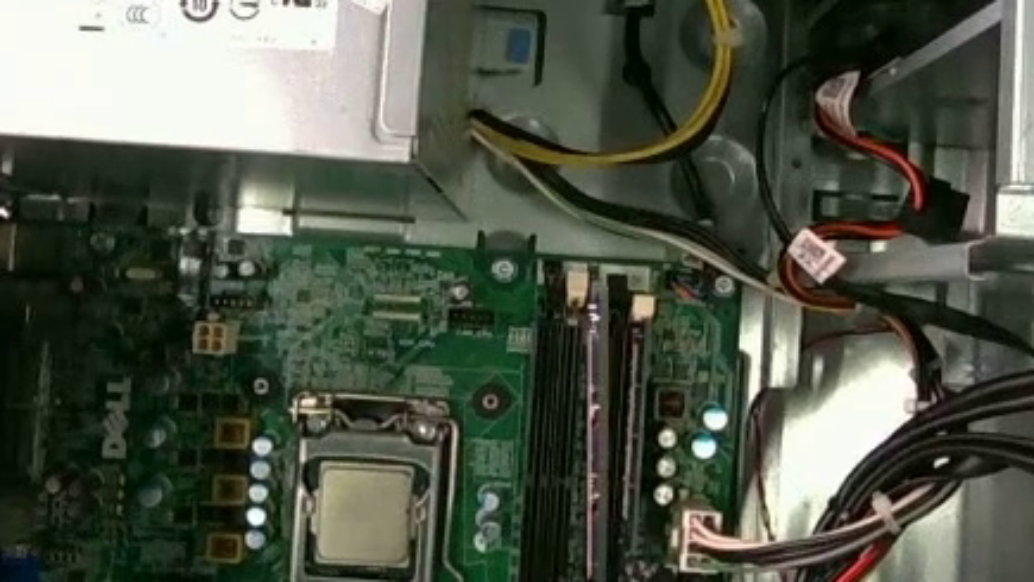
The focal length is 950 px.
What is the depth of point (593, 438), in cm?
30.1
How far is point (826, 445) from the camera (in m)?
0.326
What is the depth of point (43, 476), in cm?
30.5
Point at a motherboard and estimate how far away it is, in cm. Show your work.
Position in the image: (307, 447)
Edge pixels: (35, 484), (669, 519)
Size in the image = sqrt((669 - 35)^2 + (519 - 484)^2) = 635 px
True size ≈ 20.5 cm
Distance = focal length * true size / size in the image = 950 * 20.5 / 635 = 30.7 cm
